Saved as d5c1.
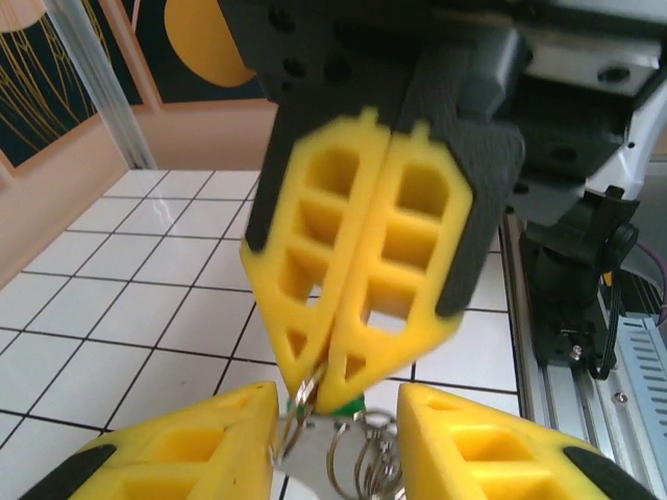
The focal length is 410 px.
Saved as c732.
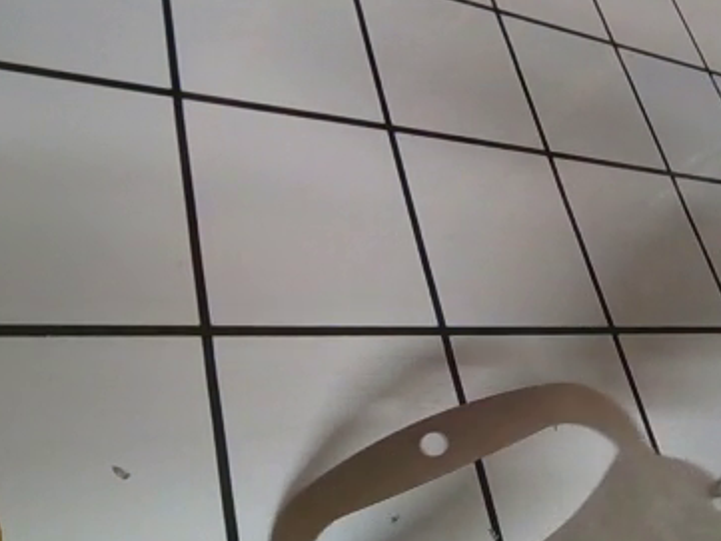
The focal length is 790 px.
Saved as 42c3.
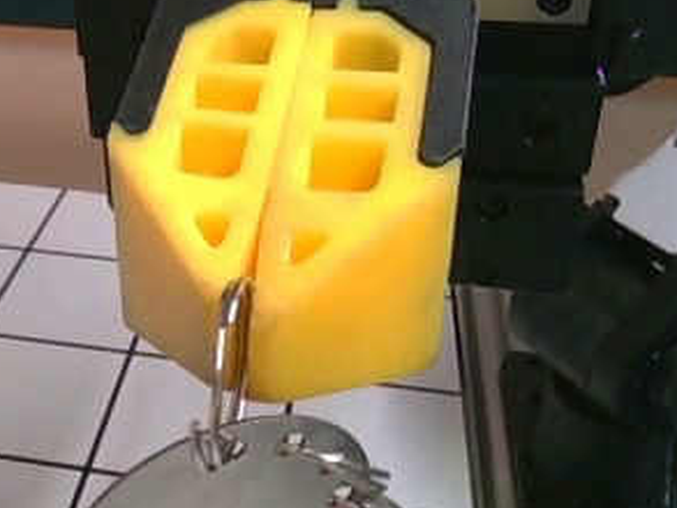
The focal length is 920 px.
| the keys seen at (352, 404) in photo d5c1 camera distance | 10 cm. |
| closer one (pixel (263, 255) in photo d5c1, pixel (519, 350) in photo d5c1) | Pixel (263, 255) in photo d5c1. |
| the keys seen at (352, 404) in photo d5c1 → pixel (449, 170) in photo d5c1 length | 6 cm. |
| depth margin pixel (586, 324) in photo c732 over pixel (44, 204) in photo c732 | 10 cm. |
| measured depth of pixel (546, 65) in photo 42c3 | 18 cm. |
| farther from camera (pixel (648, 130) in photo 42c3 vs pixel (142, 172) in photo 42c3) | Pixel (648, 130) in photo 42c3. |
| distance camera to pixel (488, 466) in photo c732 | 30 cm. |
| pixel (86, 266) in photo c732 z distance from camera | 26 cm. |
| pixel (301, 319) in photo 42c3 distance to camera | 12 cm. |
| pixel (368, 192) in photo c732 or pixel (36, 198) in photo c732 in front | Pixel (36, 198) in photo c732. |
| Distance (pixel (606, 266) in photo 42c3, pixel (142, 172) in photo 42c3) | 32 cm. |
